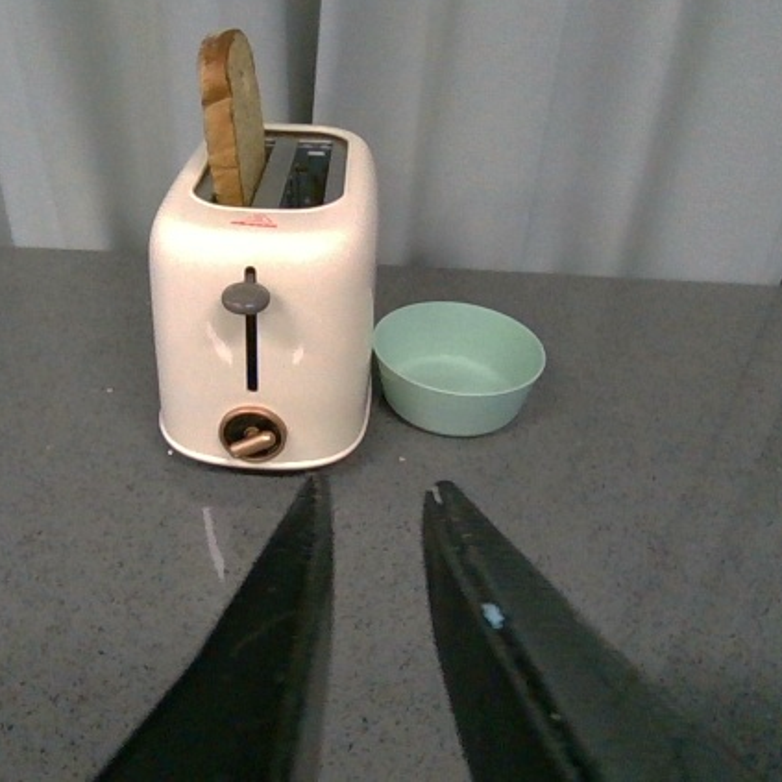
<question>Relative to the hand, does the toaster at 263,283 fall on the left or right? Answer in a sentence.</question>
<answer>With the gripper as reference, the toaster at 263,283 sits to the left.</answer>
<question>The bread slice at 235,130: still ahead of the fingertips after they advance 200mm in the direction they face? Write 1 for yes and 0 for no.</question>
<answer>1</answer>
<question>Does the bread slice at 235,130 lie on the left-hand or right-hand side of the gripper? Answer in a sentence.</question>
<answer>The side of the gripper that the bread slice at 235,130 is on is the left.</answer>
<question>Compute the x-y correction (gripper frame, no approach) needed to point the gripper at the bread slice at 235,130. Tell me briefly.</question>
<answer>Go 4.9cm to the left and 3.6cm down.</answer>
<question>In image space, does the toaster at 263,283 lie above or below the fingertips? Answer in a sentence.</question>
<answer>The toaster at 263,283 appears above the fingertips in the photo.</answer>
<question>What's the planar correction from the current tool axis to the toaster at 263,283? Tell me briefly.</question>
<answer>Go 3.0cm to the left and 9.1cm down.</answer>
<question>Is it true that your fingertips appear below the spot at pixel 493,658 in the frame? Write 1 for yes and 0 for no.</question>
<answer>0.</answer>
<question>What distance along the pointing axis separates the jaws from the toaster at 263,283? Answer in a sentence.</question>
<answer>Along the gripper's pointing direction, the toaster at 263,283 lies ahead of the fingertips by 26.7cm.</answer>
